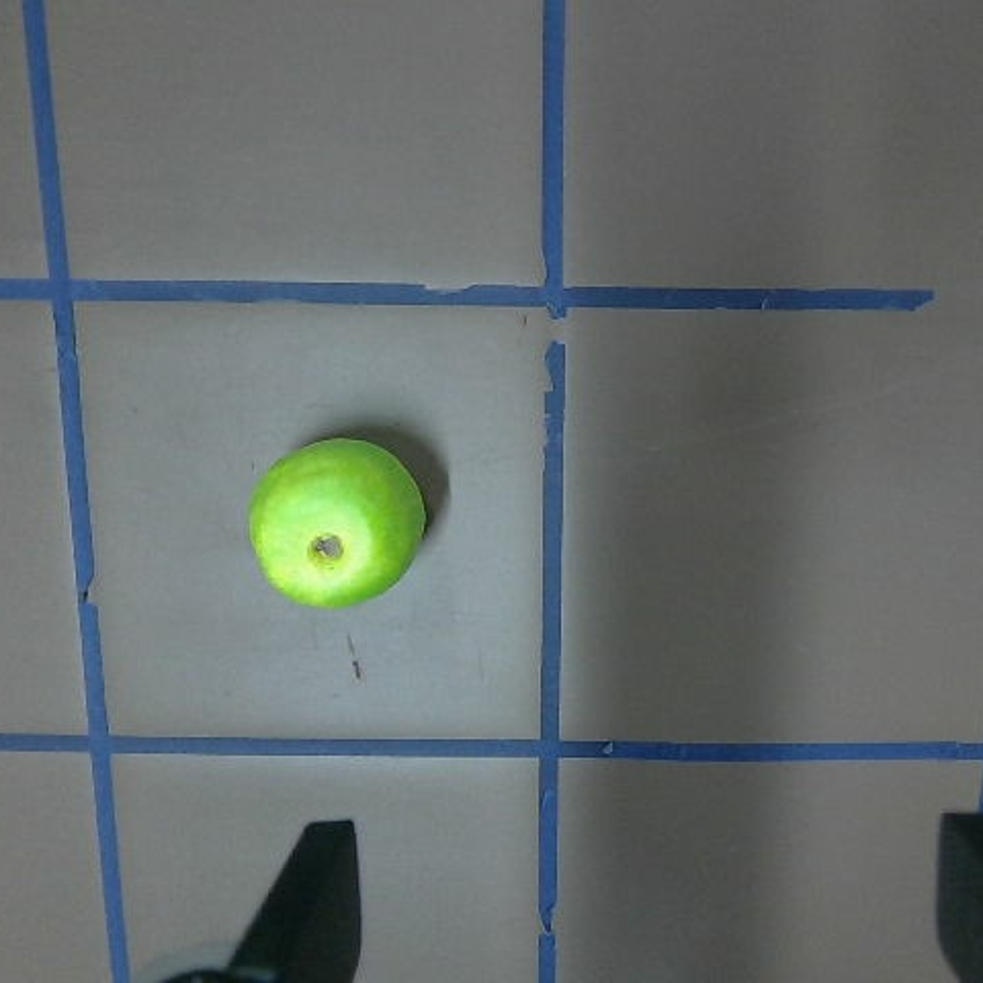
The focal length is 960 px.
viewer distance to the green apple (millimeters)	428
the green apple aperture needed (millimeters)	80
